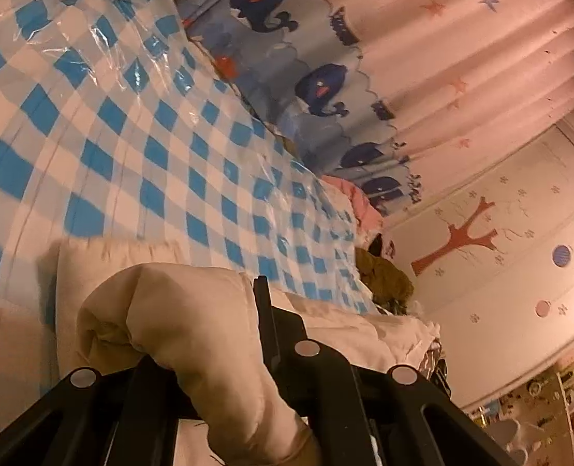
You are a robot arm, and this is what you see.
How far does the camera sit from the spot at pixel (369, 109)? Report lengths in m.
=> 1.225 m.
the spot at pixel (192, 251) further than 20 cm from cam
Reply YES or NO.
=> YES.
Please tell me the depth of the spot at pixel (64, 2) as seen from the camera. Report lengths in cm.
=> 29.7 cm.
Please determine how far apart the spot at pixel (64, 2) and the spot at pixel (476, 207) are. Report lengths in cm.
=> 230.0 cm.
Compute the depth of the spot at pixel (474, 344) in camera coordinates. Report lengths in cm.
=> 161.2 cm.
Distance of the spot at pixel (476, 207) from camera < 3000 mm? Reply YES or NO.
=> YES.
